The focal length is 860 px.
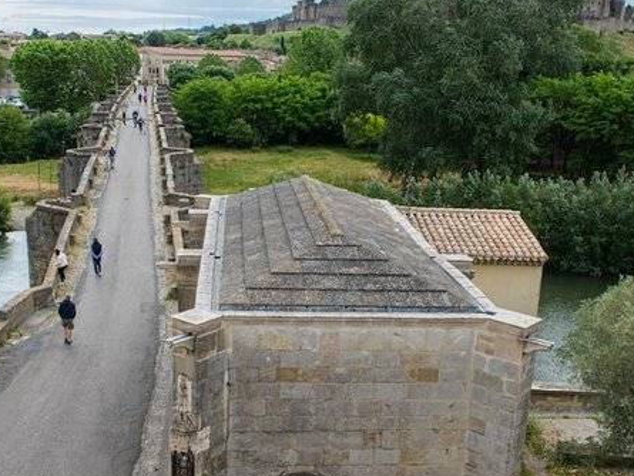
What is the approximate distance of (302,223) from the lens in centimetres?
1321

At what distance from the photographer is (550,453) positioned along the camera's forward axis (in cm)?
1620

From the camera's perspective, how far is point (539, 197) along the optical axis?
3690 centimetres

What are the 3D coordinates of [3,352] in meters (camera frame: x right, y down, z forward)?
(-6.82, 2.49, 18.28)

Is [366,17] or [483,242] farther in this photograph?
[366,17]

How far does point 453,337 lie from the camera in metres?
10.2

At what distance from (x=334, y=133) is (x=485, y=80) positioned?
114ft

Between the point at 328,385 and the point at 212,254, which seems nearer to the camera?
the point at 328,385

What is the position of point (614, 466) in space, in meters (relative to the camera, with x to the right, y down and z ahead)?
(5.56, 4.29, 16.22)

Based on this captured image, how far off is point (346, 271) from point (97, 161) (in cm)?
2880

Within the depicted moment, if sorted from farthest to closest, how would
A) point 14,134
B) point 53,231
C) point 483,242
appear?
point 14,134
point 53,231
point 483,242

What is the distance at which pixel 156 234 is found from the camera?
91.0 ft

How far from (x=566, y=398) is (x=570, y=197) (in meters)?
19.9

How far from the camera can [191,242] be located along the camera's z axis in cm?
1757

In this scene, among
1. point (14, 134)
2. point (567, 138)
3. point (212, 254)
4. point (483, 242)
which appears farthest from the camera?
point (14, 134)

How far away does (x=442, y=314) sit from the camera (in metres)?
10.3

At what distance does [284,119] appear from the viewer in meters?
70.0

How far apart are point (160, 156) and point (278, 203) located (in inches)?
1102

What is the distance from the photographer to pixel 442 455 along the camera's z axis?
10.6 metres

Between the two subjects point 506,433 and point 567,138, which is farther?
point 567,138

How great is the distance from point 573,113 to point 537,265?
35.2 m

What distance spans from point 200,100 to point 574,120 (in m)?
30.0

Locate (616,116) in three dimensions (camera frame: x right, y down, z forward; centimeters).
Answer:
(1778, -722, 5265)
